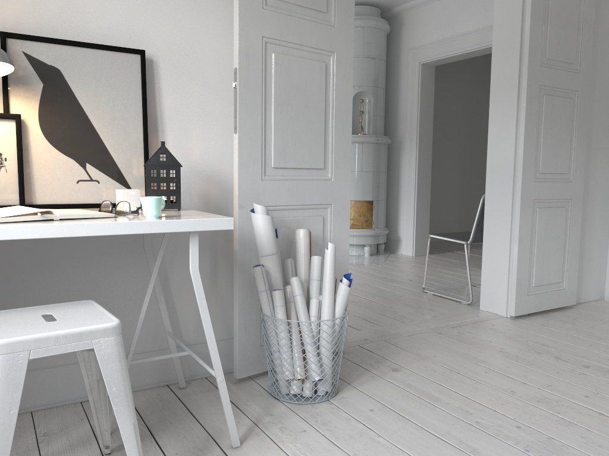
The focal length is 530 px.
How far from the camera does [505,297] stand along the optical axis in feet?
11.3

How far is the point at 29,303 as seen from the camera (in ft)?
6.50

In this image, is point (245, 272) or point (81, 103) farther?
point (245, 272)

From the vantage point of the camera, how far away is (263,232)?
7.11ft

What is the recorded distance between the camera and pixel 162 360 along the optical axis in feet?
7.44

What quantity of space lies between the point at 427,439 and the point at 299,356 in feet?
1.89

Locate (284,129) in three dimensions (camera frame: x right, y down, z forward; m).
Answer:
(-0.09, -0.43, 2.33)

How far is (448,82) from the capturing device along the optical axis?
7103mm

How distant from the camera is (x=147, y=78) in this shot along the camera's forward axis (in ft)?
6.98

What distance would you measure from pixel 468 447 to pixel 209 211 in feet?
4.52

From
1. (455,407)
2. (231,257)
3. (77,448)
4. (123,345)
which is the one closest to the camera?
(123,345)

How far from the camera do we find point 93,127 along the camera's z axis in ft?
6.49

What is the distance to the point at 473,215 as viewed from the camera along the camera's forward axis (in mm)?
7589

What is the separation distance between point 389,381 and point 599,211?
2.48 metres

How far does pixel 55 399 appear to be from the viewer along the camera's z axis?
206cm

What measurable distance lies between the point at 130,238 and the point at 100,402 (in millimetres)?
701

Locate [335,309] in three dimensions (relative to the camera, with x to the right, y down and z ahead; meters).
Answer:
(0.13, 0.35, 2.24)

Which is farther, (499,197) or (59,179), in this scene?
(499,197)

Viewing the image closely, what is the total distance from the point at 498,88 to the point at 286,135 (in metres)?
1.78

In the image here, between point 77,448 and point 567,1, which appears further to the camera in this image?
point 567,1

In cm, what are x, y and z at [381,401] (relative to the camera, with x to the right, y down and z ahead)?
(31, 71, 214)

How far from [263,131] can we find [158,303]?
33.2 inches

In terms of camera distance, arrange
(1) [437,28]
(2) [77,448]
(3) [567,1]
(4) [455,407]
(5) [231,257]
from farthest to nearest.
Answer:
(1) [437,28] > (3) [567,1] > (5) [231,257] > (4) [455,407] > (2) [77,448]
